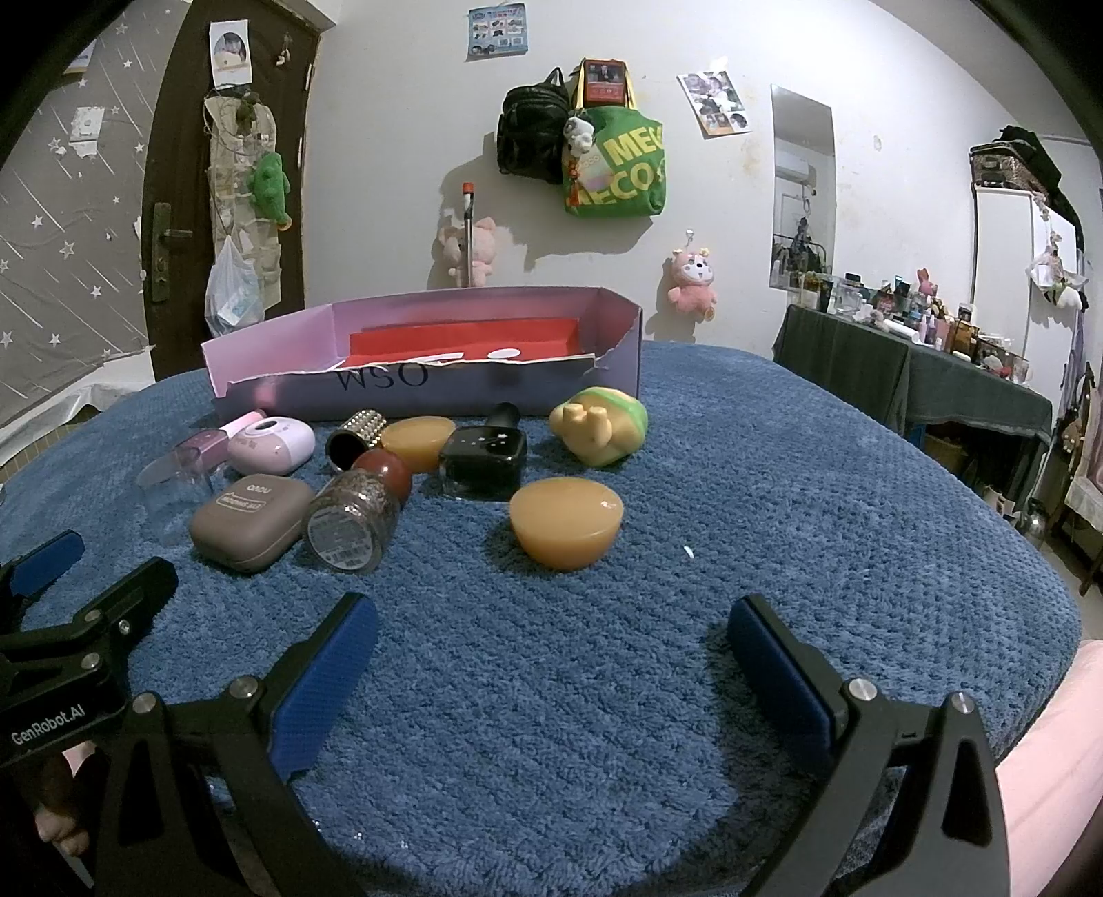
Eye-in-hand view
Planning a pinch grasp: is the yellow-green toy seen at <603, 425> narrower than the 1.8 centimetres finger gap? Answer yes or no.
no
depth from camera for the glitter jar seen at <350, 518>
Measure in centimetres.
12.2 centimetres
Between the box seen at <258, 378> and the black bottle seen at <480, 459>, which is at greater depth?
the box
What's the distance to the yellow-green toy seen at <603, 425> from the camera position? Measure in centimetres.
18.0 centimetres
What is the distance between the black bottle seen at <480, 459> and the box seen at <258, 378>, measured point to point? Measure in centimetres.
18.3 centimetres
